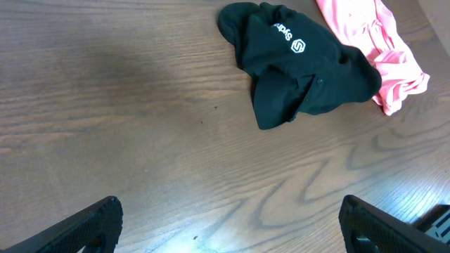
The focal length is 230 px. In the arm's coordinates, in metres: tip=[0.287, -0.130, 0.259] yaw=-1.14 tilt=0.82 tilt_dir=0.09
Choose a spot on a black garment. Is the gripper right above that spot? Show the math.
Black garment: pixel (313, 74)
Spot straight below the gripper: (164, 201)
Error right in the picture ~ 0.248 m
Error up in the picture ~ 0.230 m
Picture right, in the arm's axes = (cos(yaw), sin(yaw)) = (cos(-1.14), sin(-1.14)) = (0.418, -0.909)
Picture up, in the arm's axes = (-sin(yaw), cos(yaw)) = (0.909, 0.418)
Move = error right * picture right + error up * picture up = 0.248 * (0.418, -0.909) + 0.230 * (0.909, 0.418) = (0.313, -0.129) m
Goal = tip + move = (0.287, -0.130) + (0.313, -0.129) = (0.600, -0.259) m
Length of the move = sqrt(0.313**2 + (-0.129)**2) = 0.339 m
Lined up (within 0.02 m)? 0.339 >= 0.02, so no
